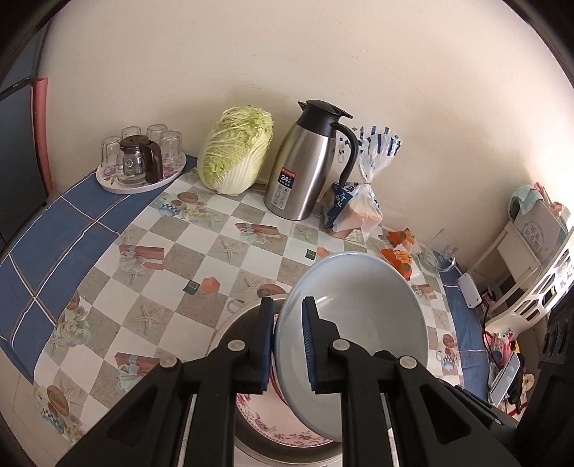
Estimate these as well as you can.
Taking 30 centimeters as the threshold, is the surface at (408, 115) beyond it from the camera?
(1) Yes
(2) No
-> 1
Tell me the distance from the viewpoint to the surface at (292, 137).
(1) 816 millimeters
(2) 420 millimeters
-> 2
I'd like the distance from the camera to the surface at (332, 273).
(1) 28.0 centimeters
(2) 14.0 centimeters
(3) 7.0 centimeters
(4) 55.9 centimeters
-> 2
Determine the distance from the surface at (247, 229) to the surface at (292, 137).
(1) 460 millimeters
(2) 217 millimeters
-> 2
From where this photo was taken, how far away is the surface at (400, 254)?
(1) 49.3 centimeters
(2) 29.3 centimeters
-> 1
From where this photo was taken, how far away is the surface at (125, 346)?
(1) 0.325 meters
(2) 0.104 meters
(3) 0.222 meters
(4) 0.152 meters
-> 3
